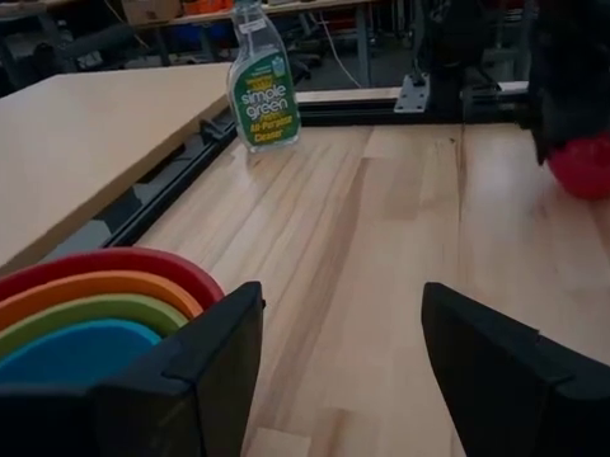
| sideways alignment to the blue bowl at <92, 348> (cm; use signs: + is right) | -17.6 |
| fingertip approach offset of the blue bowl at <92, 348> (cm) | 16.0 |
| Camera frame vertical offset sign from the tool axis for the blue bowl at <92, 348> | down |
